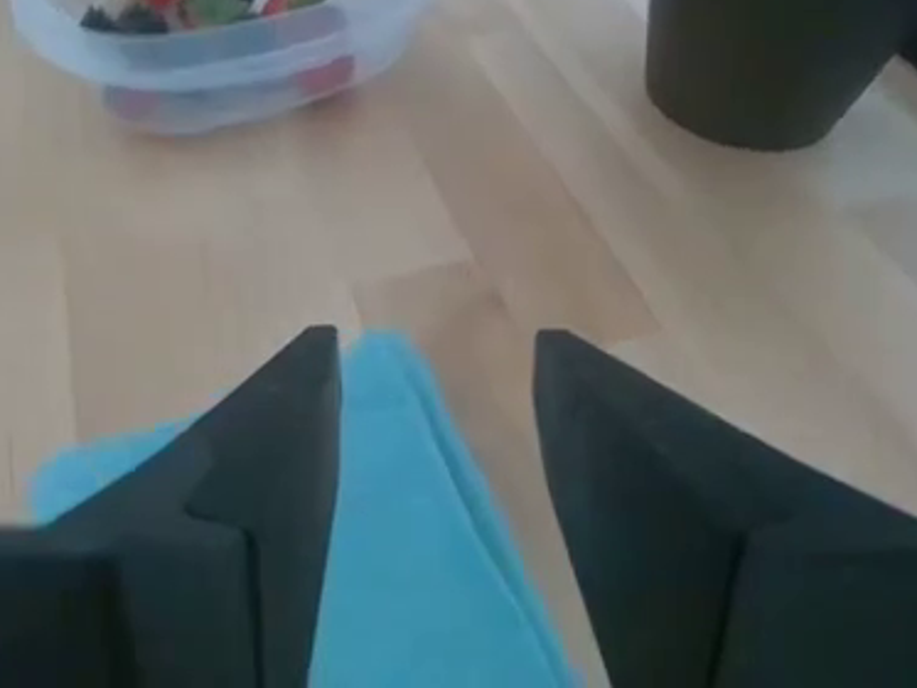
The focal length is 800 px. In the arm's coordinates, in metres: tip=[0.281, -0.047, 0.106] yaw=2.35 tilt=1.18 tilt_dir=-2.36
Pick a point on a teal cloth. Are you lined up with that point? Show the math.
Teal cloth: pixel (433, 622)
Spot straight below the gripper: (426, 646)
Error right in the picture: about 0.002 m
Error up in the picture: about 0.005 m
Picture right, in the arm's axes = (cos(yaw), sin(yaw)) = (cos(2.35), sin(2.35)) = (-0.703, 0.711)
Picture up, in the arm's axes = (-sin(yaw), cos(yaw)) = (-0.711, -0.703)
Move = error right * picture right + error up * picture up = 0.002 * (-0.703, 0.711) + 0.005 * (-0.711, -0.703) = (-0.005, -0.002) m
New position = tip + move = (0.281, -0.047) + (-0.005, -0.002) = (0.276, -0.049) m
Distance to move = sqrt((-0.005)^2 + (-0.002)^2) = 0.005 m
Lined up (within 0.02 m)? 0.005 < 0.02, so yes
